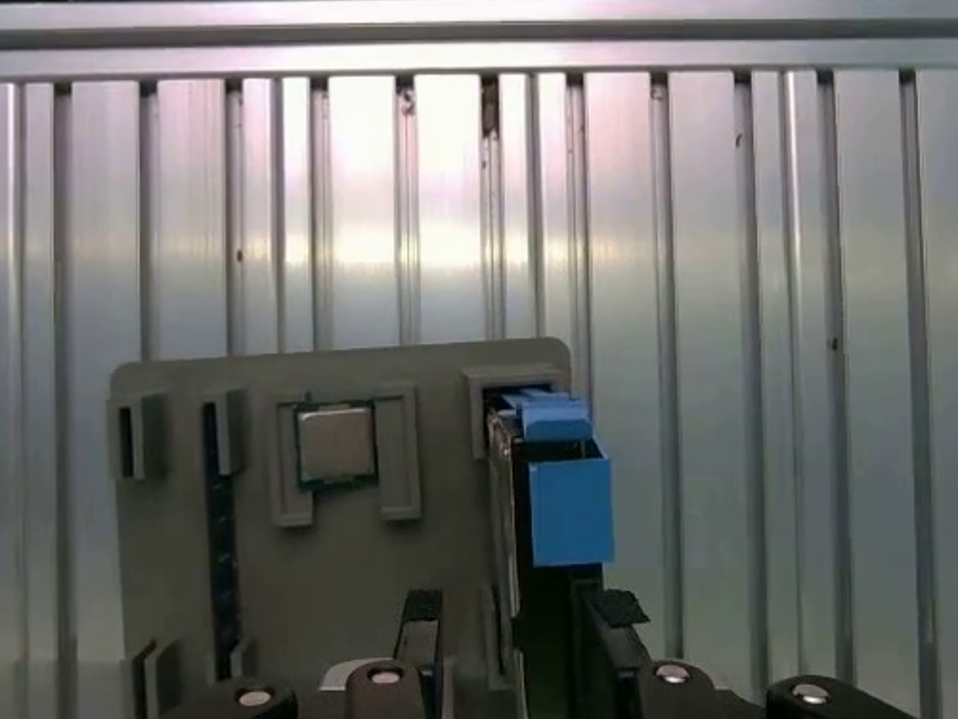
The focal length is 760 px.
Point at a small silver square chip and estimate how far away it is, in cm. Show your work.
Position in the image: (337, 438)
Opposite edges: (333, 406), (338, 483)
Apparent span = √((338 − 333)² + (483 − 406)²) = 77 px
Actual span ≈ 3.3 cm
Distance from the camera = focal length × actual span / apparent span = 760 × 3.3 / 77 = 32.6 cm
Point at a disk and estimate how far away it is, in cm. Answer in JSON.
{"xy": [549, 486], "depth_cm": 19.1}
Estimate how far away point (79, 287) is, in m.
0.350
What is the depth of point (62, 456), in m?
0.349
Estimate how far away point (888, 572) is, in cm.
35.2
